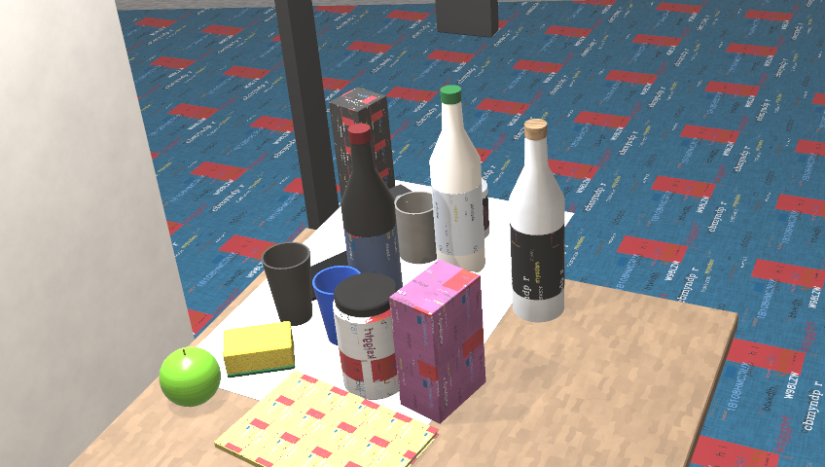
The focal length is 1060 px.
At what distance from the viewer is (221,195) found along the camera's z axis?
3.509 metres

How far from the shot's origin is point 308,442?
134.1 centimetres

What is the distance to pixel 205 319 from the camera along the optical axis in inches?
115.05

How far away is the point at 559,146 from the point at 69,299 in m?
2.179

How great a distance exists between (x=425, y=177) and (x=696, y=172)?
0.874 m

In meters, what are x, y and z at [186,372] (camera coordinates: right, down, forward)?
(-0.297, 0.182, 1.387)

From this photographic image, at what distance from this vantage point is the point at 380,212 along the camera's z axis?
1462 millimetres

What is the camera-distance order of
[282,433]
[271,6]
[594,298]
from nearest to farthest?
[282,433], [594,298], [271,6]

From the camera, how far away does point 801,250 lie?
298.5cm

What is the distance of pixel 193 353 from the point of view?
1.408 m

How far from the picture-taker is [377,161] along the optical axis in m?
1.766

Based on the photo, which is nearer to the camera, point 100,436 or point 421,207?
point 100,436

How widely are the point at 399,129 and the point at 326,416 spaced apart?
2512 mm

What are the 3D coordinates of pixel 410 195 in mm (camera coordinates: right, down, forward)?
(-4, -61, 1689)

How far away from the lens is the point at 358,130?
1.422 metres

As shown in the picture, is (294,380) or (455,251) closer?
(294,380)

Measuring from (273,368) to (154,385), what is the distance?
0.553 feet
